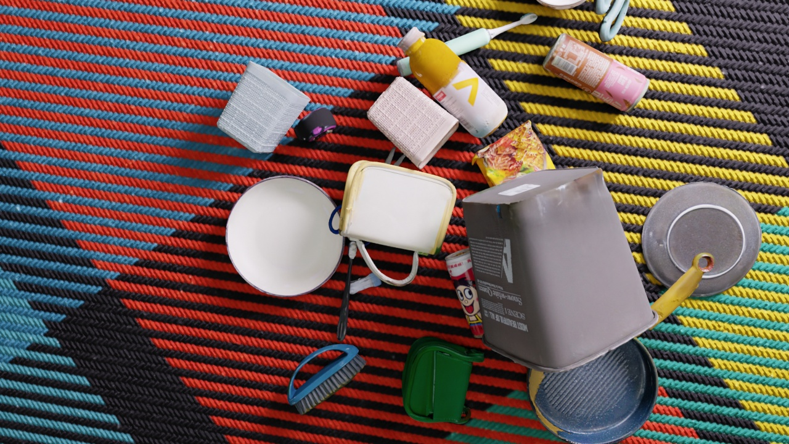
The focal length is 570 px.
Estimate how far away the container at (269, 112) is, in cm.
87.0
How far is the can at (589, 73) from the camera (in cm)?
83.9
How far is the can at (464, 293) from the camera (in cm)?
88.4
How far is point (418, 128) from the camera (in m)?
0.808
